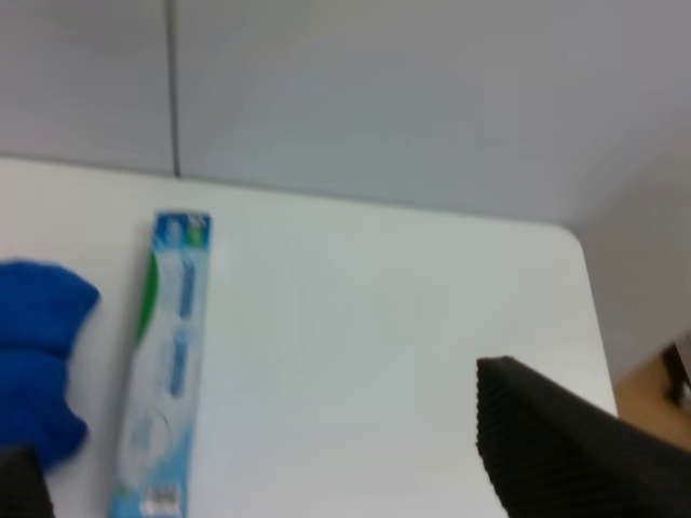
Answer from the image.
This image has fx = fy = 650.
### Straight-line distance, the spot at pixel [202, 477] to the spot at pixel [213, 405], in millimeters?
About 47 mm.

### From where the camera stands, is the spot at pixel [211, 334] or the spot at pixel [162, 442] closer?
The spot at pixel [162, 442].

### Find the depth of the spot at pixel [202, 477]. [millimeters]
About 402 mm.

